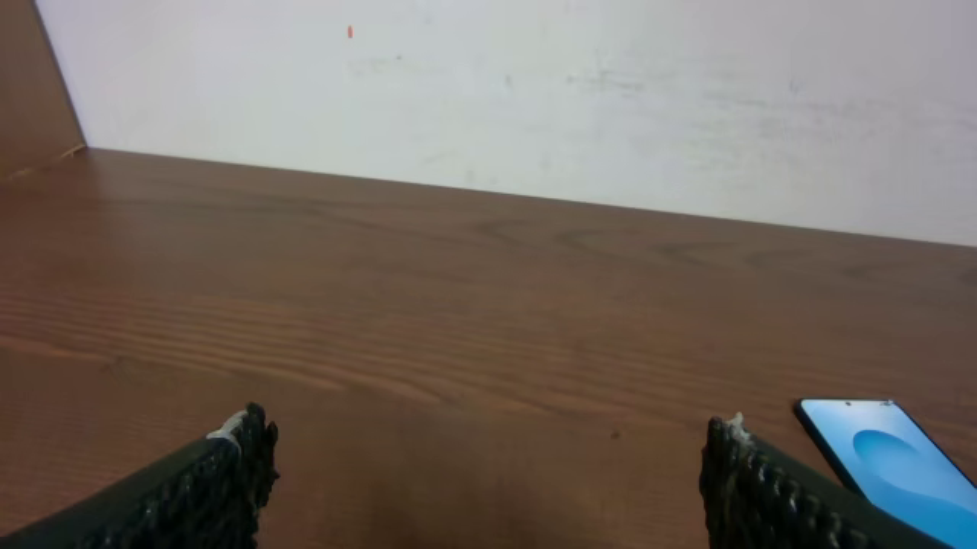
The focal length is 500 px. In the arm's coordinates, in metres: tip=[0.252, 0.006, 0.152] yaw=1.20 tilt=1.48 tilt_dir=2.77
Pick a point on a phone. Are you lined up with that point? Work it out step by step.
Phone: pixel (887, 459)
Where the gripper would land if lowered straight down: below the image
Error right in the image: about 0.257 m
Error up in the image: about 0.136 m
Image right, in the arm's axes = (cos(yaw), sin(yaw)) = (cos(1.20), sin(1.20)) = (0.362, 0.932)
Image up, in the arm's axes = (-sin(yaw), cos(yaw)) = (-0.932, 0.362)
Move = error right * image right + error up * image up = 0.257 * (0.362, 0.932) + 0.136 * (-0.932, 0.362) = (-0.034, 0.289) m
New position = tip + move = (0.252, 0.006) + (-0.034, 0.289) = (0.218, 0.295) m
Distance to move = sqrt((-0.034)^2 + 0.289^2) = 0.291 m
Lined up (within 0.02 m)? 0.291 >= 0.02, so no
